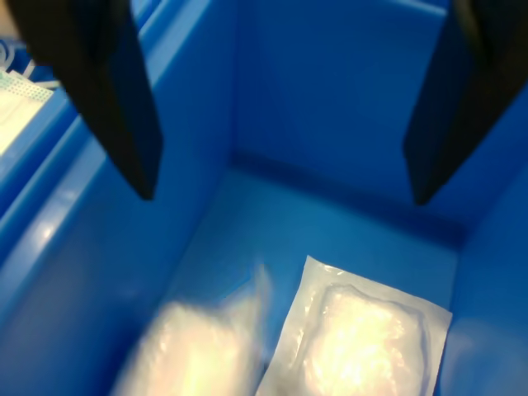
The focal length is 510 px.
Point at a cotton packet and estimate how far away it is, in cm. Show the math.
Position in the image: (358, 336)
Edge pixels: (284, 326), (435, 382)
Apparent size = √((435 - 284)² + (382 - 326)²) = 161 px
Real size ≈ 6.6 cm
Depth = focal length × real size / apparent size = 510 × 6.6 / 161 = 20.9 cm
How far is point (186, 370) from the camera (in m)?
0.188
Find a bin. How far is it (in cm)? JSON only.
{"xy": [285, 98], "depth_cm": 24.1}
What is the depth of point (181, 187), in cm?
21.3
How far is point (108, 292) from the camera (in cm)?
17.2
